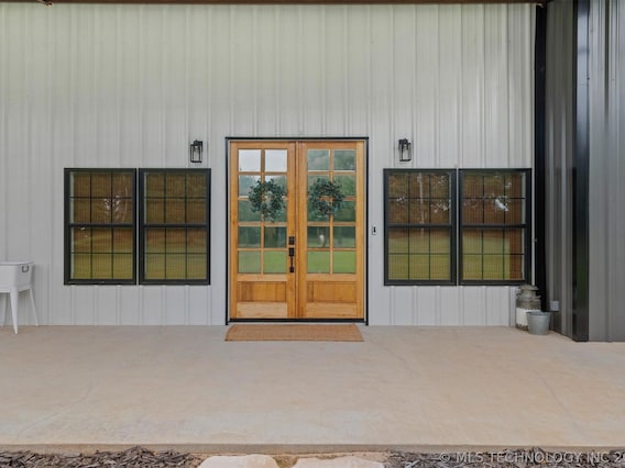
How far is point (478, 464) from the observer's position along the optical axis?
2.21m

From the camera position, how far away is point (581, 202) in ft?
14.7

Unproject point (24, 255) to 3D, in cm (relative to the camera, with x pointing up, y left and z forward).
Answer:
(-27, 358, 505)

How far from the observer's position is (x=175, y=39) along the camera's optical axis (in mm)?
5100

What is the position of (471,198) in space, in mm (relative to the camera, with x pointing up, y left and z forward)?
(444, -1971, 5227)

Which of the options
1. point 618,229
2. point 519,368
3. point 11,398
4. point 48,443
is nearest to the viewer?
point 48,443

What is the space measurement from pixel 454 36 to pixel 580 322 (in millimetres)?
3627

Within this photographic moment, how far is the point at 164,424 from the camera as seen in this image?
99.2 inches

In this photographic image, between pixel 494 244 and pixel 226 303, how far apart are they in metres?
3.44

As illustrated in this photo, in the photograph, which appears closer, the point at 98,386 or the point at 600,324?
the point at 98,386

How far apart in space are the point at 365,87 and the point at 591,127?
8.16ft

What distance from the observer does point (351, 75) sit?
5179 mm

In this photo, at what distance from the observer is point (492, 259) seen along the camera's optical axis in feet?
17.3

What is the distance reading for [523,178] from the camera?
523cm

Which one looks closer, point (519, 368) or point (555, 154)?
point (519, 368)

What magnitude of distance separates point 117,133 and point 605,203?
5616mm

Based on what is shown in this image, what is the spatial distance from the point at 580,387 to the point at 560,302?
6.14 ft

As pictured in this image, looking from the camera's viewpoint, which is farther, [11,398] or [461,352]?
[461,352]

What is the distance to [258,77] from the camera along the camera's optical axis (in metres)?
5.13

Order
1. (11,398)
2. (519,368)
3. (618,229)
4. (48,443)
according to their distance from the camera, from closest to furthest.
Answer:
(48,443) < (11,398) < (519,368) < (618,229)

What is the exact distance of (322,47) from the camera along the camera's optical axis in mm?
5167

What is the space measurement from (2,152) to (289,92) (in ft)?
11.9

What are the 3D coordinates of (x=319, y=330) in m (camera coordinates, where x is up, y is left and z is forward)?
(-1.13, -0.08, 4.90)
